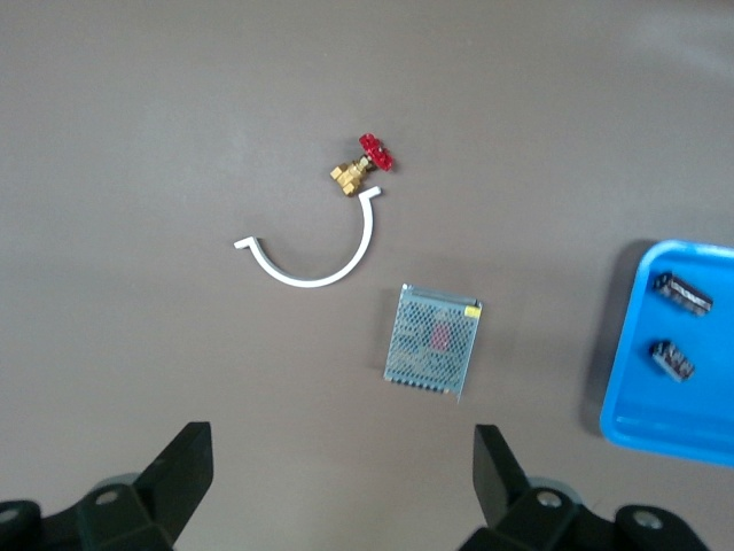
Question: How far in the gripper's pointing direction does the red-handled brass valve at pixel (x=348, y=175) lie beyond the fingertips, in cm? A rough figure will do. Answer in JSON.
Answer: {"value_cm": 40}

